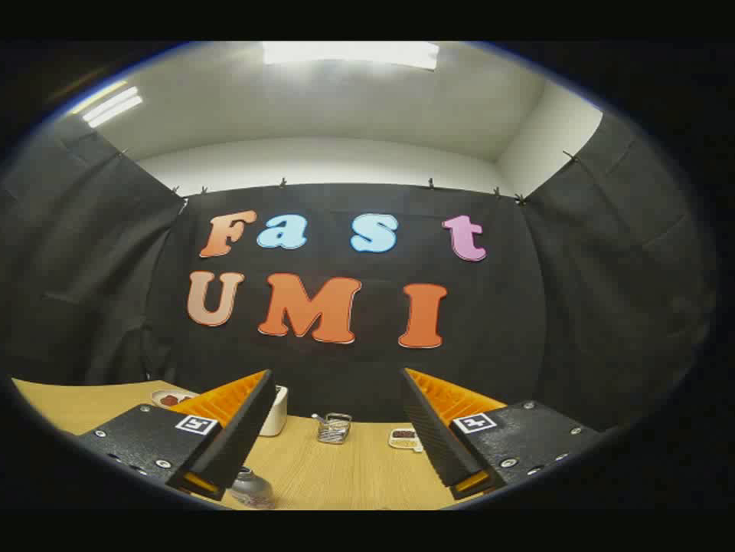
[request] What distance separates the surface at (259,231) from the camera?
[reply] roughly 100.7 cm
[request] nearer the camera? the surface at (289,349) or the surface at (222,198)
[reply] the surface at (289,349)
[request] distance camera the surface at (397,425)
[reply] roughly 71.4 cm
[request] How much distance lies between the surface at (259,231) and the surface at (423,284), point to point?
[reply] roughly 73.5 cm
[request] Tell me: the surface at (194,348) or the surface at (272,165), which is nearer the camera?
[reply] the surface at (194,348)
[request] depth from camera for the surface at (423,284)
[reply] roughly 94.1 cm
